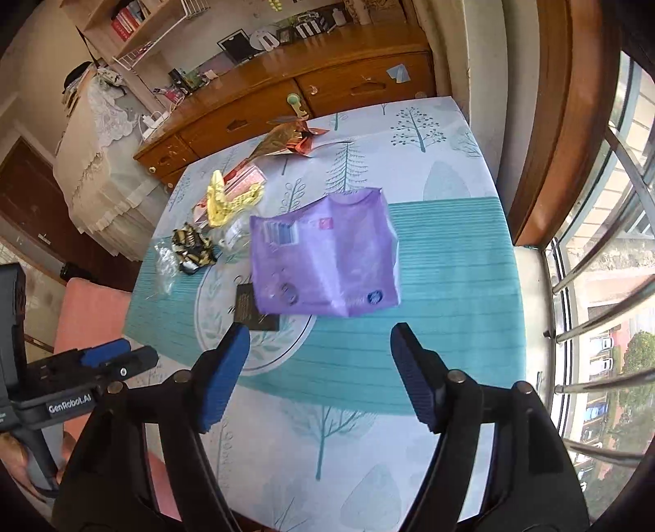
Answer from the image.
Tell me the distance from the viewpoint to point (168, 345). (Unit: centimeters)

It's about 33.3 cm away.

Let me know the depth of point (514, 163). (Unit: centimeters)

Maybe 42.5 cm.

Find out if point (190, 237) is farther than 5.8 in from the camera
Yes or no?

Yes.

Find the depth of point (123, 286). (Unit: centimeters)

Depth: 179.4 cm.

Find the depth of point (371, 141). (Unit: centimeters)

Looks like 36.2 cm.

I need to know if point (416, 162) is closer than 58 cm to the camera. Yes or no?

Yes.

